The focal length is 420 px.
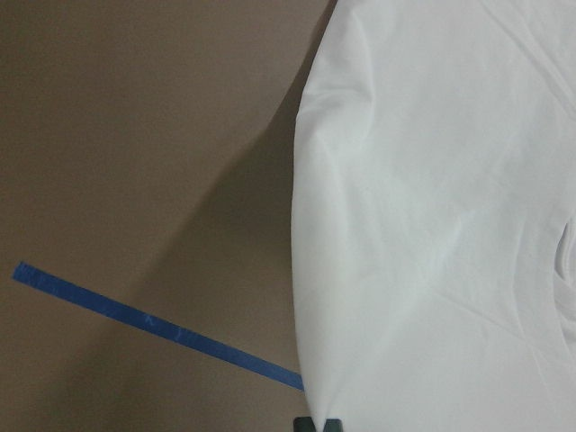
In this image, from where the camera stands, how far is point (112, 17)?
0.729ft

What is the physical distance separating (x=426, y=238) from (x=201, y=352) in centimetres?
18.8

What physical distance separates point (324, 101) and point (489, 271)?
21.3 centimetres

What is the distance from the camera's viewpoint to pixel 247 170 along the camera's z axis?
0.263 metres

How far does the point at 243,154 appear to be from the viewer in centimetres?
26.1

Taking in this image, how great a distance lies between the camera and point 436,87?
1.042 ft

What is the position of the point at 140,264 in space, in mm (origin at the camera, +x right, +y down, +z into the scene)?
(-85, 26, 242)

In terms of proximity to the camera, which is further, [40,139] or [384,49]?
[384,49]

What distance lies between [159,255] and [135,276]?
1.8 centimetres

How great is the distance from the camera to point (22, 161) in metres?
0.213

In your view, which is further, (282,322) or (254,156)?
(282,322)

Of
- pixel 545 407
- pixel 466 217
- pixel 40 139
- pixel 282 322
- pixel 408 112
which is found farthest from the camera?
pixel 545 407

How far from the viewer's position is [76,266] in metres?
0.229

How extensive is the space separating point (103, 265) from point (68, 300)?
26 millimetres

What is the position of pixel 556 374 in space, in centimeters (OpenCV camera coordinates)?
(27.2, 15.9, 42.3)

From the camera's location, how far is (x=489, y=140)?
347 mm

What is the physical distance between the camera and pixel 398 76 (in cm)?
30.2

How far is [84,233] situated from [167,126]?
0.075m

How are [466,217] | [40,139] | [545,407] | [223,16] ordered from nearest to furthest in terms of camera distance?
[40,139] → [223,16] → [466,217] → [545,407]

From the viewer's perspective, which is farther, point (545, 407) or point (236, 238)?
point (545, 407)

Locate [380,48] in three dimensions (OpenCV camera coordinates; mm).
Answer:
(64, -119, 293)

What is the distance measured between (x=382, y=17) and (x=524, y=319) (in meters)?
0.296

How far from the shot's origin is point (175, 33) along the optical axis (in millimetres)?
236
